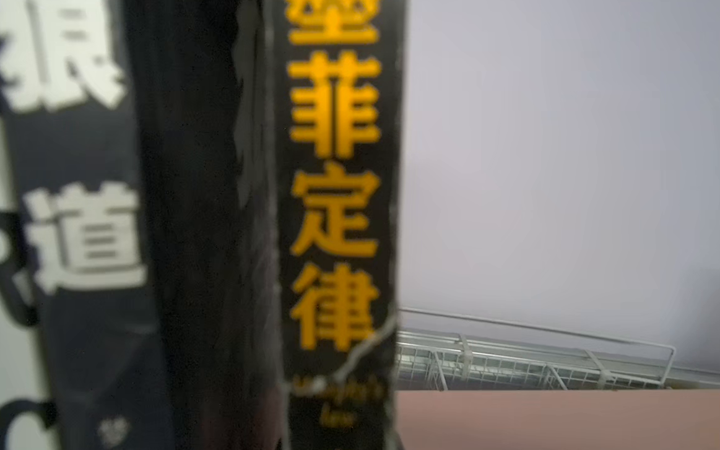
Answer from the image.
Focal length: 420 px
The black book located at (70, 111) has a depth from the camera of 4.5 cm.
From the camera, the surface at (657, 323) is more distant than the surface at (595, 418) by 12.9 cm.
Relative to the surface at (683, 429), the surface at (465, 214) is further back by 9.9 cm.
Straight-line distance, the surface at (465, 214) to the black book located at (70, 111): 38.7 cm.
In the real scene, the surface at (570, 254) and the surface at (683, 429) are separated by 15.4 cm, point to point.
